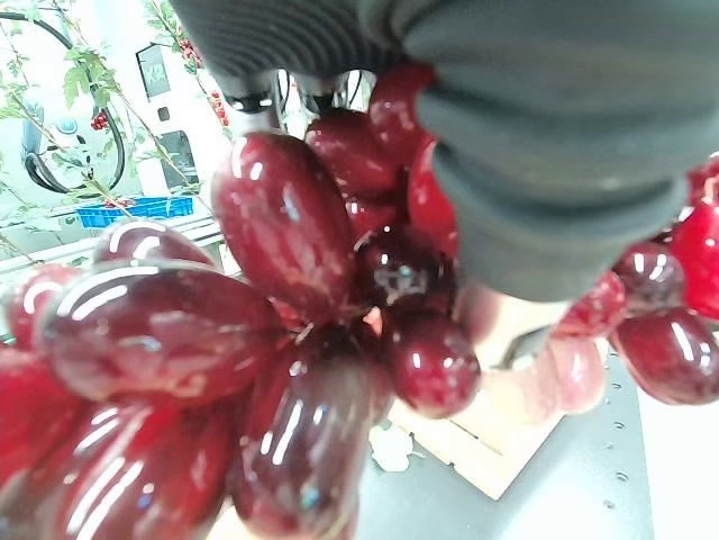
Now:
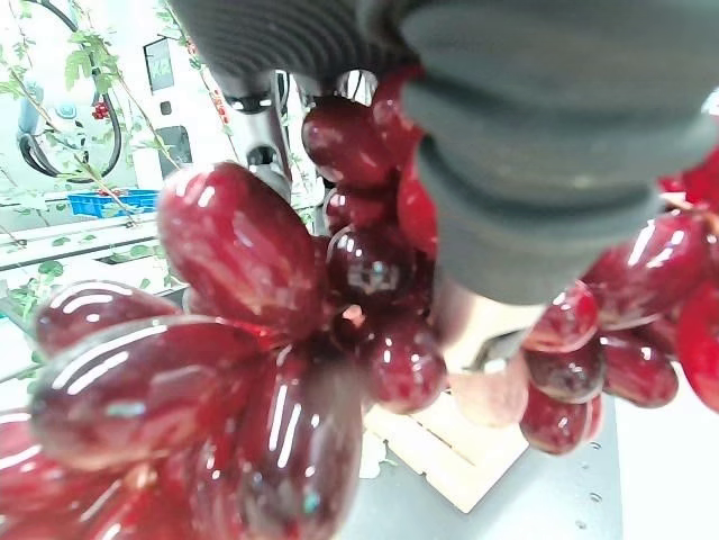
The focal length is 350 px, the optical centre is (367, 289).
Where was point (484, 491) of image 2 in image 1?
[512, 477]
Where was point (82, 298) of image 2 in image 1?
moved
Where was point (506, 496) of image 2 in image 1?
[533, 481]
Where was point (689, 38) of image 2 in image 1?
on the gripper
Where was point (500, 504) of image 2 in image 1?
[528, 489]
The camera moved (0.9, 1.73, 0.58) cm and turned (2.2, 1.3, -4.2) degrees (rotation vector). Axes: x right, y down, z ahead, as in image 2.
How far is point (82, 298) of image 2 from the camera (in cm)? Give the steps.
Same point in image 1: it moved, so can't triangulate
Depth ≈ 6.9 cm
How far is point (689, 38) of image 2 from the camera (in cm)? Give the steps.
Same point in image 1: it moves with the camera, so can't triangulate
Depth ≈ 3.3 cm
